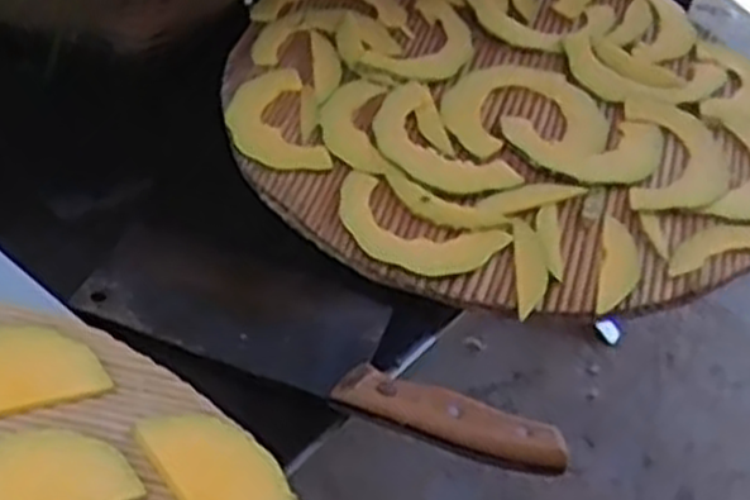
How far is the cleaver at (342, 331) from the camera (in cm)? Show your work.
Opposite edges: (91, 274), (568, 447)
True span ≈ 31.9 cm
Apparent span = √((568 − 91)² + (447 − 274)²) = 507 px
Focal length ≈ 1010 px
Distance = focal length × true span ÷ apparent span = 1010 × 31.9 ÷ 507 = 63.5 cm
